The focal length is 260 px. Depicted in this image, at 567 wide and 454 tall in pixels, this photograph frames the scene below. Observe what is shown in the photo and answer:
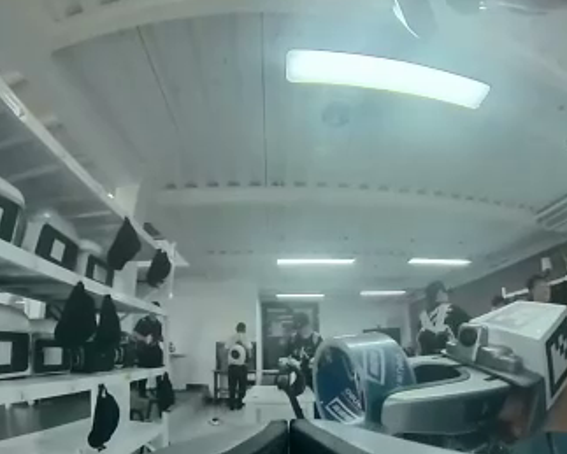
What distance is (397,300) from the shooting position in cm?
477.7

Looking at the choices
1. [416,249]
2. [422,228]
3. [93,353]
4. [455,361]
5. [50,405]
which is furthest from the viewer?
[416,249]

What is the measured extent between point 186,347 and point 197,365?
1.220 feet

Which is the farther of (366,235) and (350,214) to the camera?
(366,235)

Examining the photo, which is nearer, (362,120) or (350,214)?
(362,120)

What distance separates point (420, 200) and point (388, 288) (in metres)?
2.210

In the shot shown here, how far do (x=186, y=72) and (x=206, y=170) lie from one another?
105.8 centimetres

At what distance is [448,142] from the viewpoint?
220.2 centimetres

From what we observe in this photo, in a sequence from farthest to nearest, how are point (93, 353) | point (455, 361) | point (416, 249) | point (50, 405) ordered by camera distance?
point (416, 249) → point (50, 405) → point (93, 353) → point (455, 361)

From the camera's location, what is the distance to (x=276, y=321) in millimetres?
4482

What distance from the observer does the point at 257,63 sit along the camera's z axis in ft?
5.431

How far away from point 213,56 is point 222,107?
41.4 cm

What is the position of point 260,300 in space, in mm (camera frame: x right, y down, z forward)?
(-410, 1300, 4578)

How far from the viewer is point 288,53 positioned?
126.1cm

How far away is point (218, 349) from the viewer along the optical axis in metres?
4.201

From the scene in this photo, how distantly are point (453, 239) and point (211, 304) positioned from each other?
4.267 m

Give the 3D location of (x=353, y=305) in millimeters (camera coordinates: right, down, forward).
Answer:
(1324, 1434, 4694)

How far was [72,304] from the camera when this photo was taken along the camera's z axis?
0.807 m

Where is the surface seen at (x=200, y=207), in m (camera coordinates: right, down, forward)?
(-0.906, -0.233, 2.924)

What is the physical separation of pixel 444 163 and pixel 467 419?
286.9 centimetres

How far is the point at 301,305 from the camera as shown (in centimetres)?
459.2

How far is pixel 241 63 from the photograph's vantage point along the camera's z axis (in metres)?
1.650

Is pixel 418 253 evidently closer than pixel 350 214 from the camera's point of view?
No
